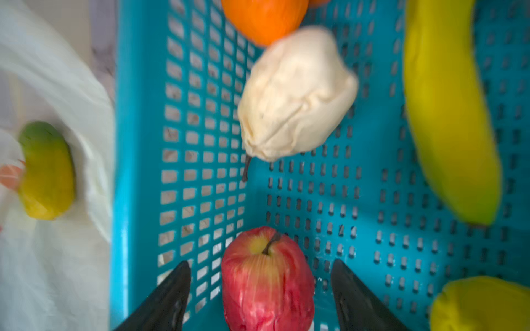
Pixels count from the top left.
If the green-yellow fruit at pixel 47,189 and the yellow fruit at pixel 479,304 were both pushed rightward across the camera's view, which of the yellow fruit at pixel 479,304 or the green-yellow fruit at pixel 47,189 would be in the lead?
The yellow fruit
Moving the green-yellow fruit at pixel 47,189 away from the photo's centre by pulling: which side is the puller on, right or left?
Left
Discarding the one that sits higher in the picture, which of the yellow fruit at pixel 479,304 or the green-yellow fruit at pixel 47,189 is kept?
The yellow fruit
Making a collage where they overlap and the real depth order is kept, which of the green-yellow fruit at pixel 47,189 or the yellow fruit at pixel 479,304 goes behind?
The green-yellow fruit
